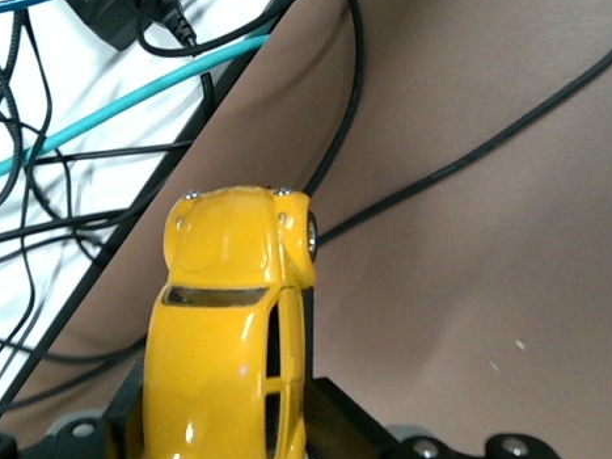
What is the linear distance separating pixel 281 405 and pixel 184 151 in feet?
0.662

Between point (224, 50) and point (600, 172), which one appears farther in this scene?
point (224, 50)

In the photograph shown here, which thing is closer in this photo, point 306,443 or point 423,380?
point 306,443

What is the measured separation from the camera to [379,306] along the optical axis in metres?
0.257

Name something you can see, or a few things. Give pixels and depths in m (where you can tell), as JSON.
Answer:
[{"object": "yellow beetle car", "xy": [231, 346], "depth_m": 0.130}, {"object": "turquoise cable", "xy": [117, 106]}]

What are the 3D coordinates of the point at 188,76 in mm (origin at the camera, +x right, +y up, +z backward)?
(-68, 88, -283)

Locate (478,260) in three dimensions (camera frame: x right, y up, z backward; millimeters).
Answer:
(82, -14, -249)

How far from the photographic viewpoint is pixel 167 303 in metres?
0.139

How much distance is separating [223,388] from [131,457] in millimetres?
30

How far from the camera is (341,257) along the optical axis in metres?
0.264

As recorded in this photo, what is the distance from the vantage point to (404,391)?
249 millimetres

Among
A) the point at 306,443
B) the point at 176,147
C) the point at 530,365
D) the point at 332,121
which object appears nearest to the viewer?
the point at 306,443

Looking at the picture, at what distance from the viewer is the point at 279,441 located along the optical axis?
0.134m

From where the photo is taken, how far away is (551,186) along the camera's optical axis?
9.67 inches

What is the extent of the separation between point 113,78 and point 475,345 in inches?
10.43

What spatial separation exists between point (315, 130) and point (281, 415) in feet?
0.566

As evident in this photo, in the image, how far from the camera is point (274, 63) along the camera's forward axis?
11.14 inches

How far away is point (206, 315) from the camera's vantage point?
0.134 meters
